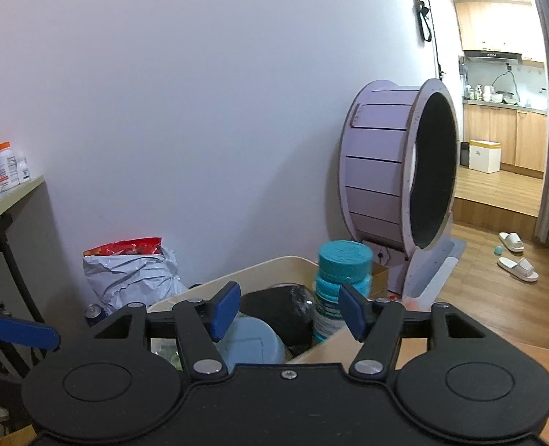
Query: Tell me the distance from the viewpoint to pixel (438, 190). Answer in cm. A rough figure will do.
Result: 133
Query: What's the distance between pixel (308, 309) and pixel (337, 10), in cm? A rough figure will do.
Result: 126
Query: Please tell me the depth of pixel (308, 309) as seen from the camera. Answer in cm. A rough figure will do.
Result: 24
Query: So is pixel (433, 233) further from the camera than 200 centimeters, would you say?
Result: no
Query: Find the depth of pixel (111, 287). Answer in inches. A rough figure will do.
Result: 23
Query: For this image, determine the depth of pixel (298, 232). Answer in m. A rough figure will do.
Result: 1.11
